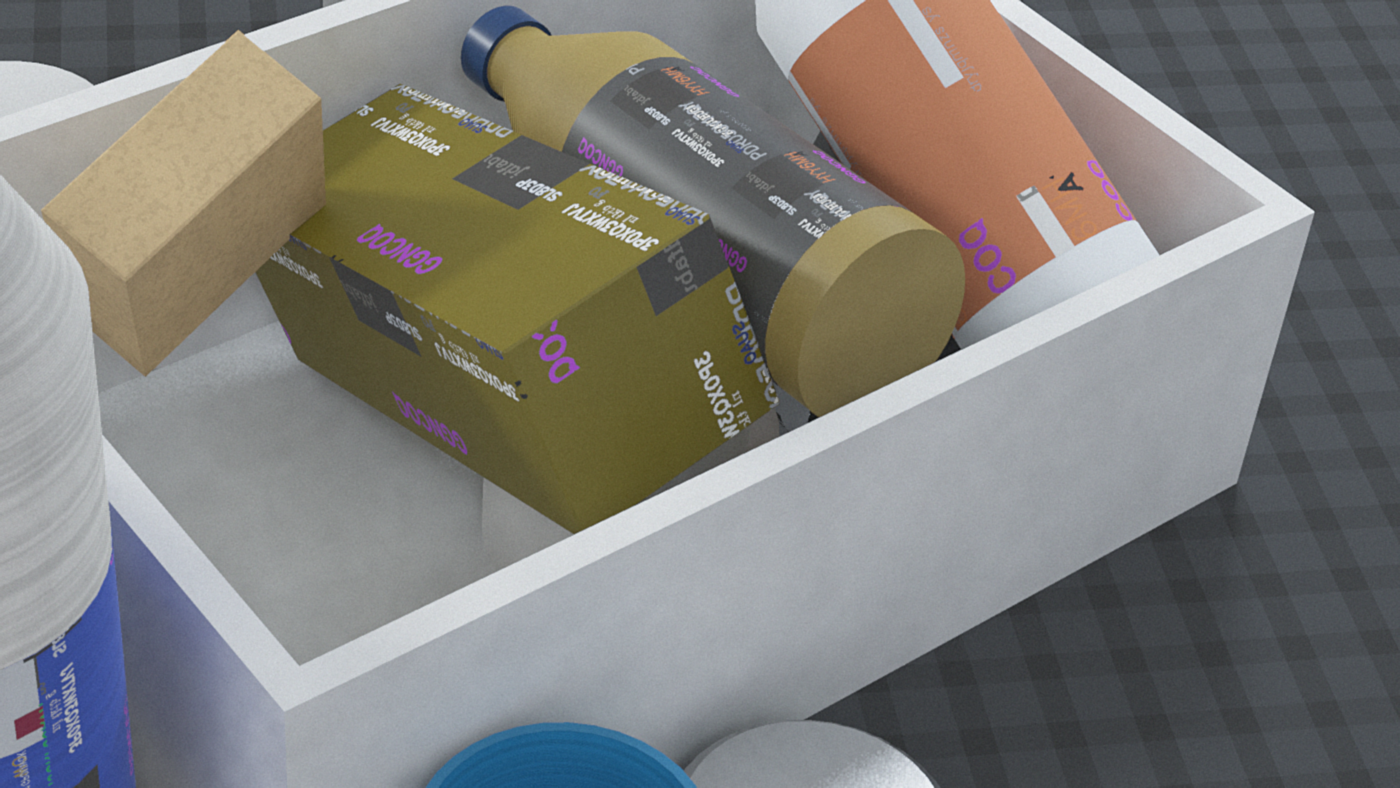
Question: Say whether the box at pixel (193, 200) is located less than 20 inches from the camera that shot this. (Y/N)
Answer: N

Question: Would the bottle at pixel (762, 189) be farther from the viewpoint than the spot at pixel (821, 139)? (Y/N)
Answer: N

Question: Which one is closer to the lens, the spot at pixel (873, 266) or the spot at pixel (115, 66), in this image?
Answer: spot at pixel (873, 266)

Question: How much distance separates the camera from the spot at pixel (1023, 132)? (Unit: inches) Number only.
Answer: 33.7

Question: camera to the spot at pixel (247, 134) distance pls
(Unit: inches) Number only.
Answer: 31.3

Question: distance camera the spot at pixel (774, 51)
(Unit: inches) Number only.
Answer: 35.2

